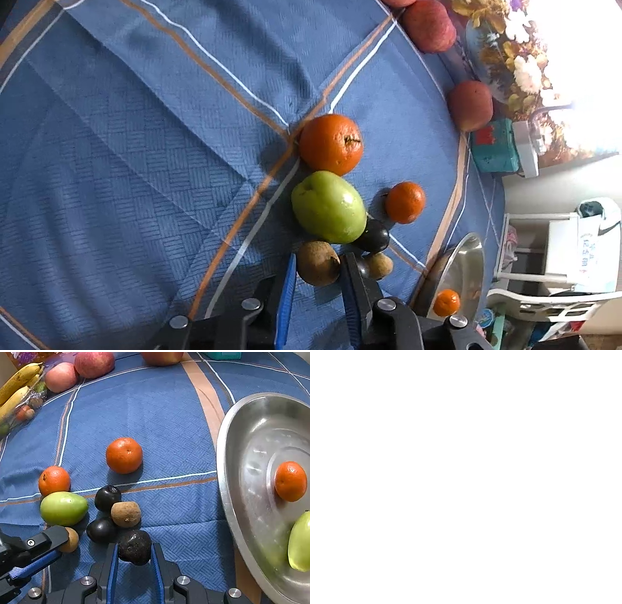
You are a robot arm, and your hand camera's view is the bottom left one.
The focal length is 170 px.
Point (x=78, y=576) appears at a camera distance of 14cm.
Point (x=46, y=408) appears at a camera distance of 28cm.
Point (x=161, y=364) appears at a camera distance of 25cm.
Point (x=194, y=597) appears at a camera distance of 6cm.
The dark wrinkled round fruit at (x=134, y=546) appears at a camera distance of 11cm.
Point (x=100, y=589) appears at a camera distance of 6cm.
